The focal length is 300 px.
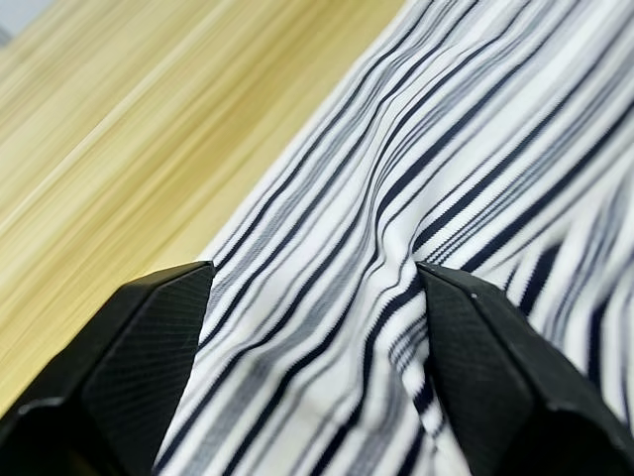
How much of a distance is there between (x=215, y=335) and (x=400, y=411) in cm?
7.4

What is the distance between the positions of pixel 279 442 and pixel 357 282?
0.186ft

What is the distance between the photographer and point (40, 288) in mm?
167

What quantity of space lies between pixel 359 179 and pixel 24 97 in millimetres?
363

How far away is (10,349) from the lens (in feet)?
0.508

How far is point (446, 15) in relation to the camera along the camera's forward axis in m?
0.143

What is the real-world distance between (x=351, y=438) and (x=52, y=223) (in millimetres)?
217

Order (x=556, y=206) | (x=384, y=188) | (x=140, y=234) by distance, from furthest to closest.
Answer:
(x=140, y=234) → (x=384, y=188) → (x=556, y=206)

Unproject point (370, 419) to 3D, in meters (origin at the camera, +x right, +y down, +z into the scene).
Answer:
(0.014, 0.047, 0.086)

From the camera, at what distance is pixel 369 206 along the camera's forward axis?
11.9cm

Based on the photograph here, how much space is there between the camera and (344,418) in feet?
0.291

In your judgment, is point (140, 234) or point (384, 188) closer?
point (384, 188)

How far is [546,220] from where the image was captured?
90 millimetres

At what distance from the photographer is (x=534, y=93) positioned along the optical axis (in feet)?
0.357

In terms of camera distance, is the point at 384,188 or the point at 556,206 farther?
the point at 384,188

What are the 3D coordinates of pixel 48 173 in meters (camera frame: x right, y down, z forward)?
(-0.196, -0.059, 0.214)

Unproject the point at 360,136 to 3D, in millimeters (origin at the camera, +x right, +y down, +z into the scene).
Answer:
(18, -54, 136)

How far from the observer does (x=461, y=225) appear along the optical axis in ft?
0.334

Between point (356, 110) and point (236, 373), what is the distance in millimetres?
125

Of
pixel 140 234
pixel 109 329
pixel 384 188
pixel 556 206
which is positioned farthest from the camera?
pixel 140 234

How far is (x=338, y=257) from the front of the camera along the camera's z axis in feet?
0.383

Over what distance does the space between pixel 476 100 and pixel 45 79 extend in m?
0.385
